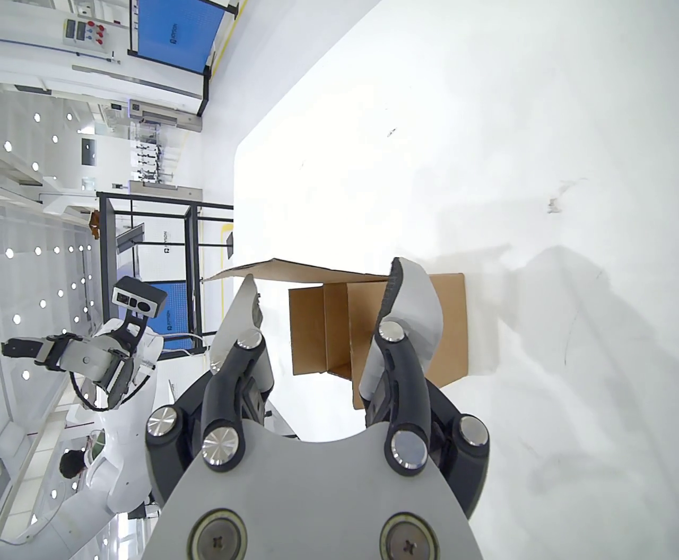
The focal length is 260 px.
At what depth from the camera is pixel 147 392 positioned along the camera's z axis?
1.474 ft

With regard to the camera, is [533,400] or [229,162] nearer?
[533,400]

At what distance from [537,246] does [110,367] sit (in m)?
0.453

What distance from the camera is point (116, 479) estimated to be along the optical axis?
44.7 centimetres

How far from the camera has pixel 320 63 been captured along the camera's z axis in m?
0.348

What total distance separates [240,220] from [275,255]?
22.3cm

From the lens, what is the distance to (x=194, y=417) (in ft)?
0.242

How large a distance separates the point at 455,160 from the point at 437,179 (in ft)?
0.066

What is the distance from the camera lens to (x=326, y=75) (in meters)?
0.338

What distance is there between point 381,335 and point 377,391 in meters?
0.019

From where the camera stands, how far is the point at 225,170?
2703 millimetres

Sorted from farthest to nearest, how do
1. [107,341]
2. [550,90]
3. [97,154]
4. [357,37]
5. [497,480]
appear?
[97,154] > [107,341] > [357,37] > [497,480] > [550,90]

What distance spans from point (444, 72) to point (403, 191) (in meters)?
0.100

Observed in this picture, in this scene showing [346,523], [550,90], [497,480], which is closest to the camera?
[346,523]

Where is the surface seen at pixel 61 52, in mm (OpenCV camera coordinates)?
(-2721, -2306, 2366)

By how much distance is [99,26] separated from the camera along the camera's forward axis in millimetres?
2463

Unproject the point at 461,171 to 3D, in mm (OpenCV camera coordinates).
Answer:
(108, -78, 193)

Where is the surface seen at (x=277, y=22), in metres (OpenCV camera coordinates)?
(-0.324, -1.836, 1.769)

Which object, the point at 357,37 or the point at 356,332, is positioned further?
the point at 357,37

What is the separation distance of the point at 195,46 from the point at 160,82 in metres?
0.596

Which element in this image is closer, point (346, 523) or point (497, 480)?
point (346, 523)

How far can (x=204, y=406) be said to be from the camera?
0.224 feet

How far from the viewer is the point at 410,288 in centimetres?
9.5
